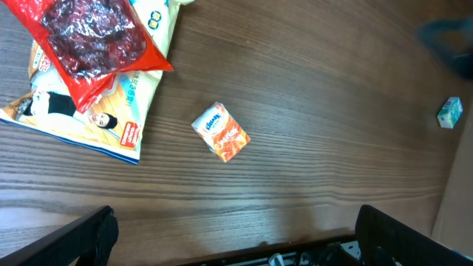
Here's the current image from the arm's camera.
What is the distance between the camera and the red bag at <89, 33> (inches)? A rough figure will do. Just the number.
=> 9
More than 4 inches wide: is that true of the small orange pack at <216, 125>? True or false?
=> false
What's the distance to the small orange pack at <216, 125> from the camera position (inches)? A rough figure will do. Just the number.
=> 13
